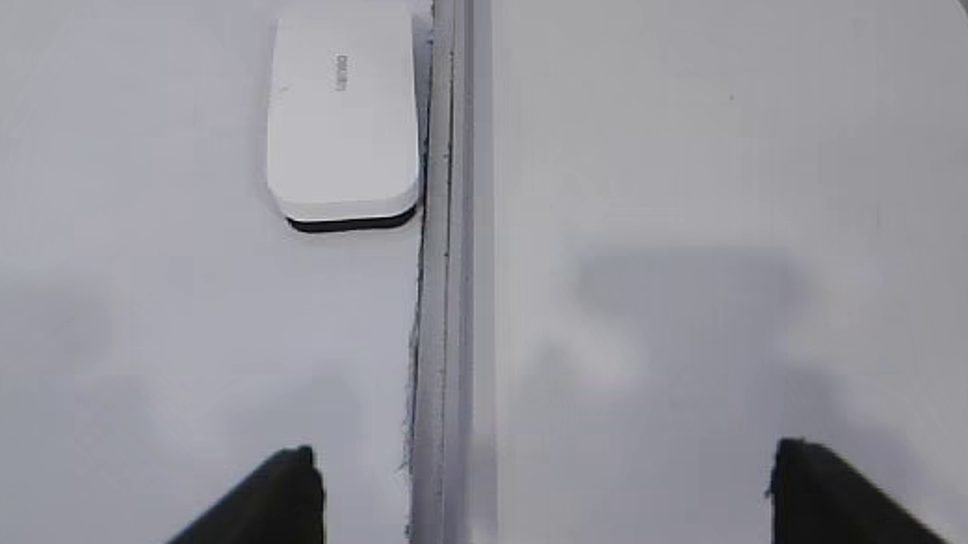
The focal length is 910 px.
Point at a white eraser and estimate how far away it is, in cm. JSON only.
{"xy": [340, 164], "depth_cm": 38.4}
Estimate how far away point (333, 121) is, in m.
0.397
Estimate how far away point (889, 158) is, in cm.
44.3
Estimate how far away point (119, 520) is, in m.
0.313
